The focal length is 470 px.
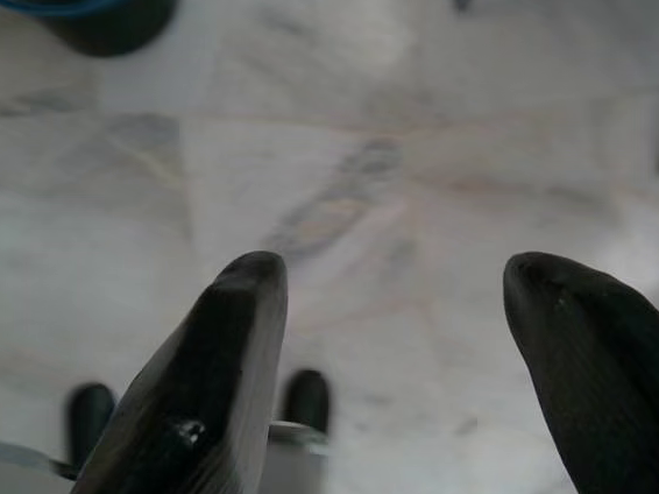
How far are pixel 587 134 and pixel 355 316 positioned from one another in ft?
1.662

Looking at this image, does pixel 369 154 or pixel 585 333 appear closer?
pixel 585 333

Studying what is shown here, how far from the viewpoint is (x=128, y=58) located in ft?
2.585

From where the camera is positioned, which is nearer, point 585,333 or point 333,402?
point 585,333

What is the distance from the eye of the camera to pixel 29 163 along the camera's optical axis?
78.0 centimetres

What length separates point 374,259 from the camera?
0.679 m

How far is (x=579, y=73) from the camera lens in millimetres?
805

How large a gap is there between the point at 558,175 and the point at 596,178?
2.74 inches

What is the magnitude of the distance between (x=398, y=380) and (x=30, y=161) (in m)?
0.684

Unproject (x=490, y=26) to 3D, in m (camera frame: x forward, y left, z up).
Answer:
(0.795, -0.273, 0.374)

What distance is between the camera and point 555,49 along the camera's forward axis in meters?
0.806

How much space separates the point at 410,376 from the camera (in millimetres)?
657

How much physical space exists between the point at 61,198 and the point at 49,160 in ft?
0.236

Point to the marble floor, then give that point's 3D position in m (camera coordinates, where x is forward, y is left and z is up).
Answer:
(340, 170), at (0.701, -0.016, 0.113)

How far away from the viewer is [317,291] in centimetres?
67.7

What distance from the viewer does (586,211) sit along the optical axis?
2.514 feet

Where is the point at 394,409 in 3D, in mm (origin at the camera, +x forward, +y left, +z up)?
(654, -87, -221)

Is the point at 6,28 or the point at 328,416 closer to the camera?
the point at 328,416
